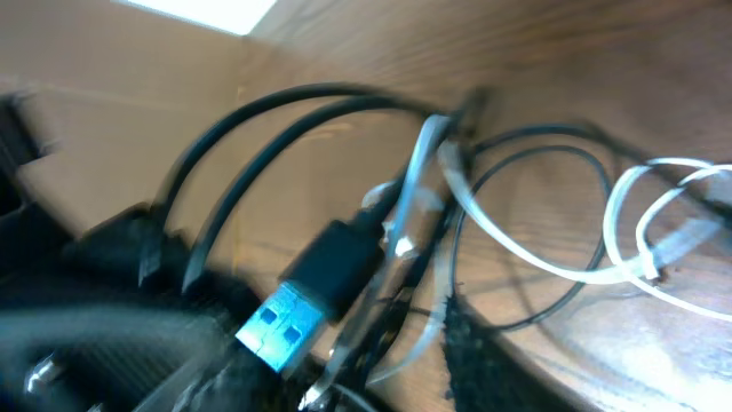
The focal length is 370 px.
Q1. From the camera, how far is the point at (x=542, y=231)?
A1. 31.2 centimeters

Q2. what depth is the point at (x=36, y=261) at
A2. 12.4 centimeters

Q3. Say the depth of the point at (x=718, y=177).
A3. 22.5 centimeters

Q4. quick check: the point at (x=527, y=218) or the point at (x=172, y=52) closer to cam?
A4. The point at (x=527, y=218)

